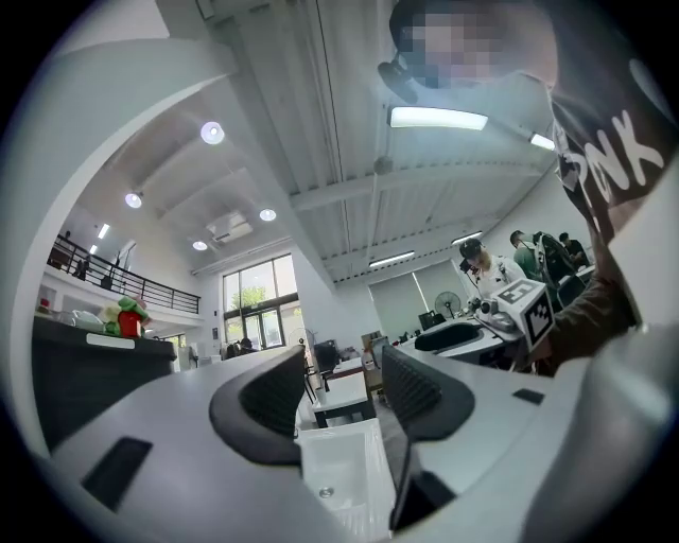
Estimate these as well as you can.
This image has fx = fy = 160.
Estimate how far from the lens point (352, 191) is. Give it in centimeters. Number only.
188.1
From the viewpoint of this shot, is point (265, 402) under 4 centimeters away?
no
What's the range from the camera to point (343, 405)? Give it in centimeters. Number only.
102.3
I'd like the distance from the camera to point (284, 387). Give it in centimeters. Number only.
6.8
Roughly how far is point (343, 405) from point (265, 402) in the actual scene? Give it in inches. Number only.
54.9
